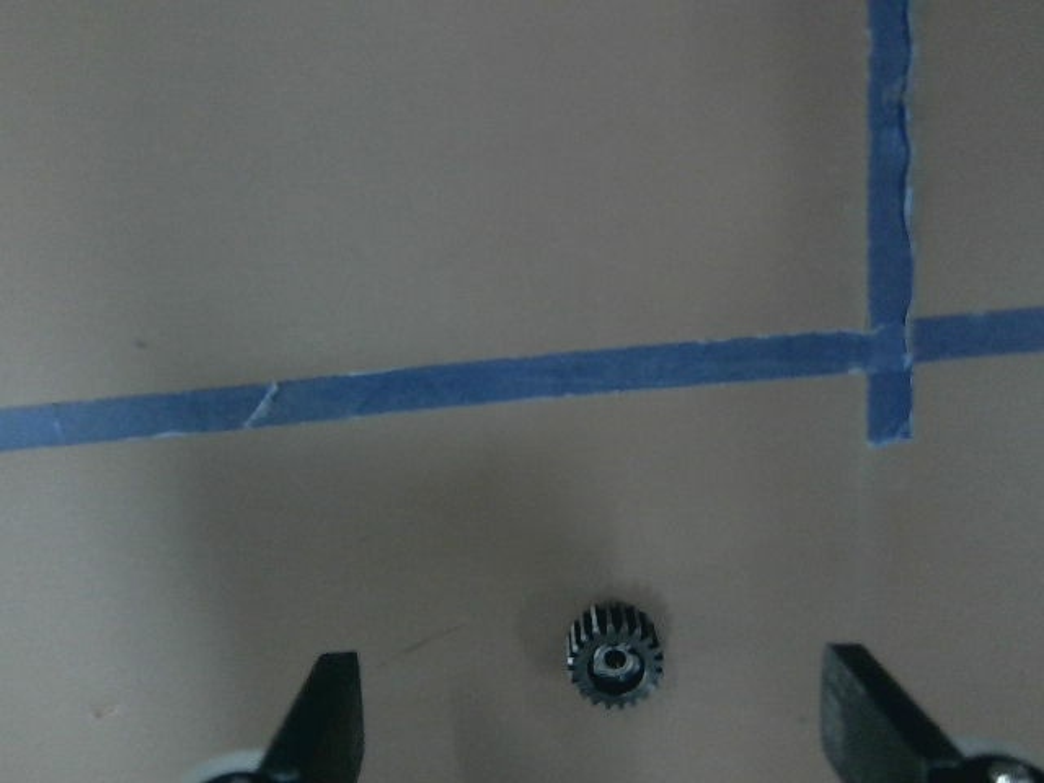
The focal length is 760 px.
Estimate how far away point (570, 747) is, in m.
0.19
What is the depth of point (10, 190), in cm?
16.2
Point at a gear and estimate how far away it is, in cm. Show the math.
Pixel: (614, 656)
Endpoints: (614, 604), (614, 705)
Span in pixels = 705 − 604 = 101 px
Actual span ≈ 2.3 cm
Distance from the camera = focal length × actual span / span in pixels = 760 × 2.3 / 101 = 17.3 cm
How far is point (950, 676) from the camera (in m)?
0.18
